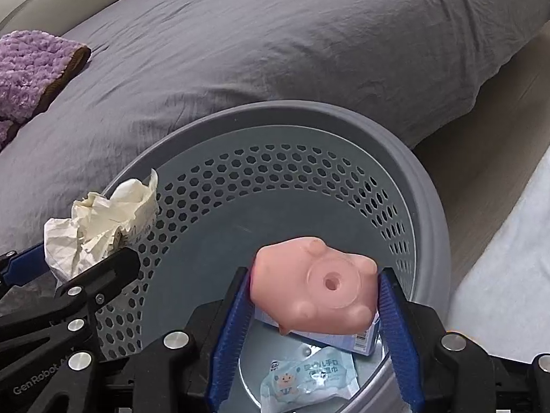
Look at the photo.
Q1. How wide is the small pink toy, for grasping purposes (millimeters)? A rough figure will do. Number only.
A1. 42

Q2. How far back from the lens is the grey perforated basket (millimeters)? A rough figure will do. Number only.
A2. 305

